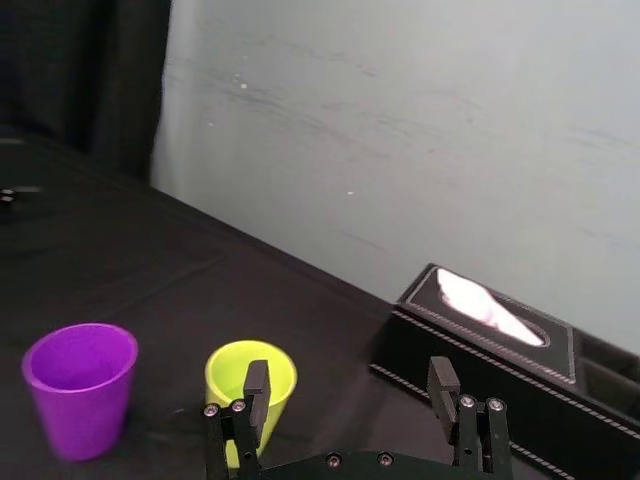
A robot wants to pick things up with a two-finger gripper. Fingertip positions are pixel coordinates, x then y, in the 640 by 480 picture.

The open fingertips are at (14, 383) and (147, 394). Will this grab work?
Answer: Yes

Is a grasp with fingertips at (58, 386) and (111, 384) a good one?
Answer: No

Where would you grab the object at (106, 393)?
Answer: [[6, 401], [151, 373]]

